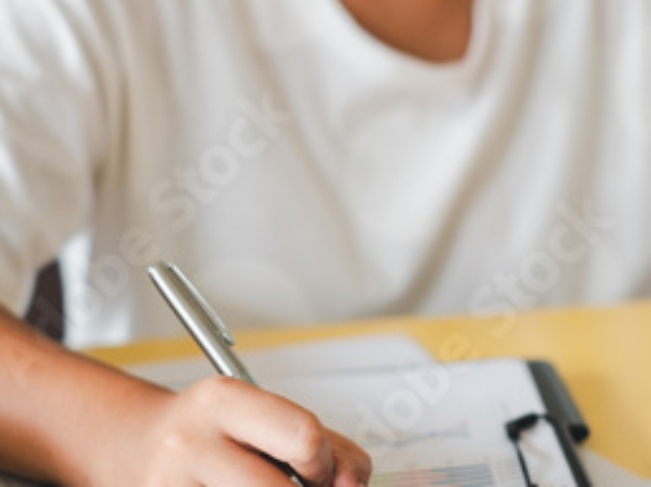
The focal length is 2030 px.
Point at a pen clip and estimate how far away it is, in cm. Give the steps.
Position in the image: (200, 304)
Opposite edges: (165, 261), (233, 346)
Apparent span = √((233 - 165)² + (346 - 261)²) = 109 px
True span ≈ 4.0 cm
Distance = focal length · true span / apparent span = 2030 · 4.0 / 109 = 74.5 cm
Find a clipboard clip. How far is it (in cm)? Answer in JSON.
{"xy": [571, 460], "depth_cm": 78.4}
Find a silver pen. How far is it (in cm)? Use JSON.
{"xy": [230, 367], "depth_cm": 73.7}
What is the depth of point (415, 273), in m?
1.16
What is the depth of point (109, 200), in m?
1.12
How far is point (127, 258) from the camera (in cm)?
113.8
